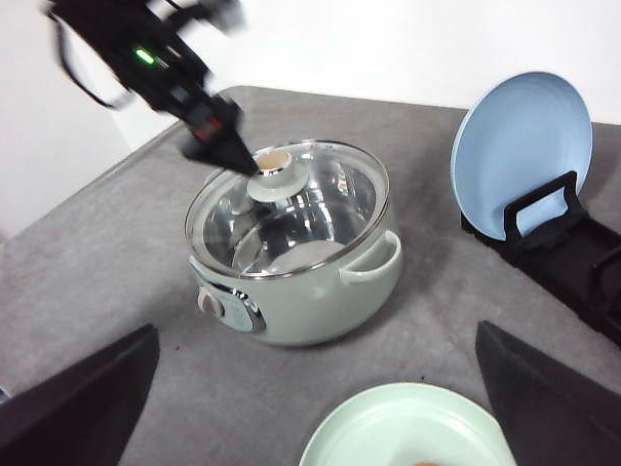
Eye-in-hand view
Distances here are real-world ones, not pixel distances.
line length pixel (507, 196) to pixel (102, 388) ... 554mm
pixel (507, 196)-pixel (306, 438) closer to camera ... pixel (306, 438)
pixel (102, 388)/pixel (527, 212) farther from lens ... pixel (527, 212)
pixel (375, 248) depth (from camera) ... 474mm
